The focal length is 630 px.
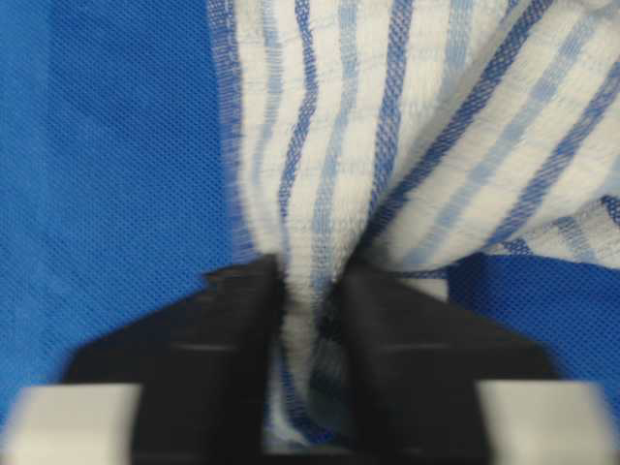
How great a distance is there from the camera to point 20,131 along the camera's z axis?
7.34 inches

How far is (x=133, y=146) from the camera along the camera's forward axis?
7.27 inches

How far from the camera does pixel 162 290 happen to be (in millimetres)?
179

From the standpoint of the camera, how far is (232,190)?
17.7 cm

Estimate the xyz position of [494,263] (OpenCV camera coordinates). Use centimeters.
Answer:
(5.3, 0.6, 17.6)

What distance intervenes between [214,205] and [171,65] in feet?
0.15

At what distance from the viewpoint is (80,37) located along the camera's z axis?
18.9 cm

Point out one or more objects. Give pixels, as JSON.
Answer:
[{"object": "towel", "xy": [417, 127]}]

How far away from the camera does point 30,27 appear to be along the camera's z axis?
0.622 feet

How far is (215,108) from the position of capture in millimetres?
184

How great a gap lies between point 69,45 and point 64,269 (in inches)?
2.67

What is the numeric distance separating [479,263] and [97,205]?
4.39 inches

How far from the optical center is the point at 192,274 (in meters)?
0.18

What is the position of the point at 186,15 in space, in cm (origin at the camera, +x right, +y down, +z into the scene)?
(-3.6, -6.8, 18.9)

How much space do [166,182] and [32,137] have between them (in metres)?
0.04
